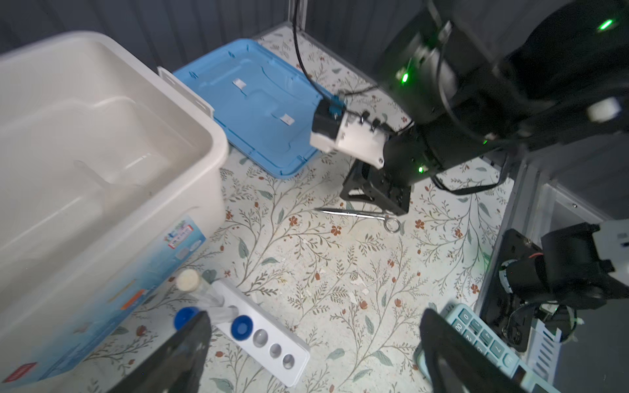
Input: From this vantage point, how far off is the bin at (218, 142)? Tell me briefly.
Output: Around 215 mm.
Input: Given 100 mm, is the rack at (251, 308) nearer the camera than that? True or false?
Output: false
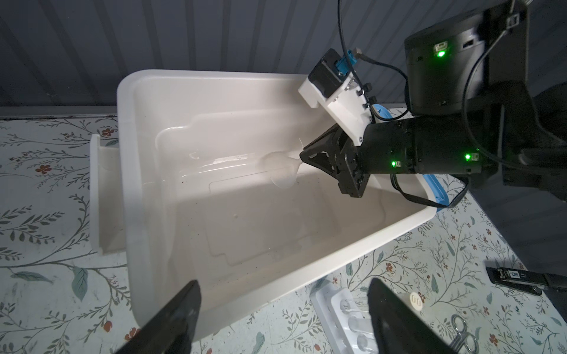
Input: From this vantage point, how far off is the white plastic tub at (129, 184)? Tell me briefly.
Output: Around 149 mm.
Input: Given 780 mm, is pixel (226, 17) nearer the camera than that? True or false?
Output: true
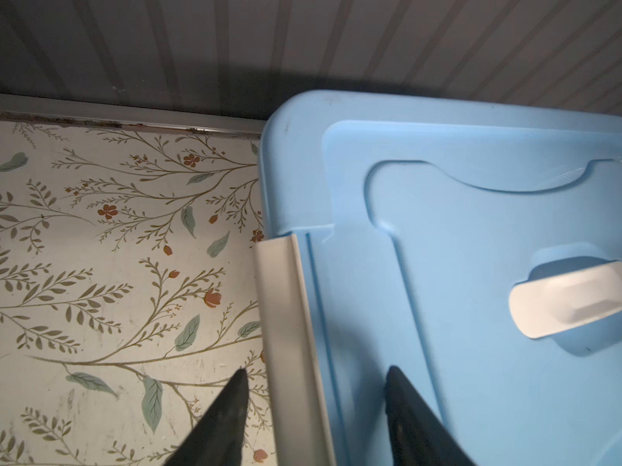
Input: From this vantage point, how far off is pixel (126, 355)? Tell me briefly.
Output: Around 224 mm.
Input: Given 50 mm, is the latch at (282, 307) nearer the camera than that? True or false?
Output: false
